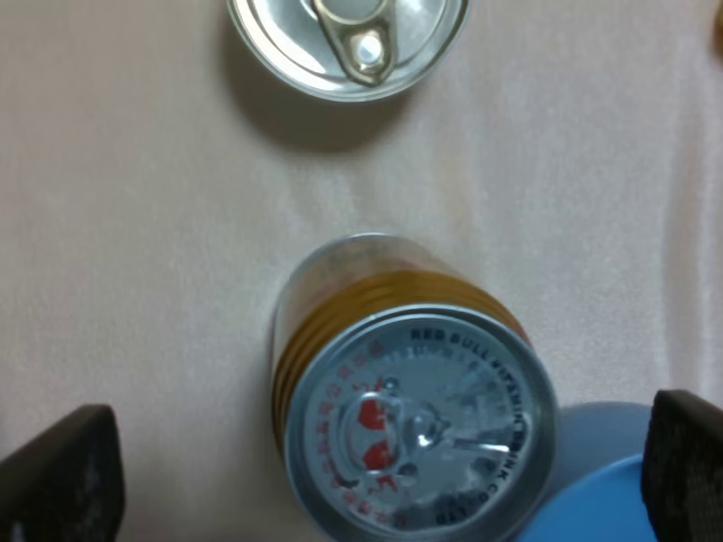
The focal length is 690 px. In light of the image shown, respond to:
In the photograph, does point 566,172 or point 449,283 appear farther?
point 566,172

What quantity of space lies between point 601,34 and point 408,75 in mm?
77

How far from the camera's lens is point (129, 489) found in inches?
9.19

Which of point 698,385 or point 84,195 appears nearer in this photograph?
point 84,195

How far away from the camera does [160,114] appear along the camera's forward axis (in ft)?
0.700

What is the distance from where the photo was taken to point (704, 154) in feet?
0.768

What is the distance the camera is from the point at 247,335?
228 mm

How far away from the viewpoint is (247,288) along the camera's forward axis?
0.226 metres

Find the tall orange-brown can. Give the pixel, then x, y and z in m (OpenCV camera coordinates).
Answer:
(411, 401), at (0.010, 0.028, 0.149)

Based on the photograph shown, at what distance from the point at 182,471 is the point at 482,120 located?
0.154 metres

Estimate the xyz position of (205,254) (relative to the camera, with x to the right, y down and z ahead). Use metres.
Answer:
(-0.051, -0.005, 0.222)

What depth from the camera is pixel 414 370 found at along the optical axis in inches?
5.81

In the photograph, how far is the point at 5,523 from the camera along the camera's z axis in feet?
0.245

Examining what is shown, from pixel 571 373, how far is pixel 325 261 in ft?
0.326

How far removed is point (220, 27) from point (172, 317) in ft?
0.303

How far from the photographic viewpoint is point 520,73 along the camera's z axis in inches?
8.77

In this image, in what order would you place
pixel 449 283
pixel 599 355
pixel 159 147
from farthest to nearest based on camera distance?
pixel 599 355, pixel 159 147, pixel 449 283

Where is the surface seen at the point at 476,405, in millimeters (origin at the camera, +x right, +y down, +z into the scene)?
(24, 29, 151)
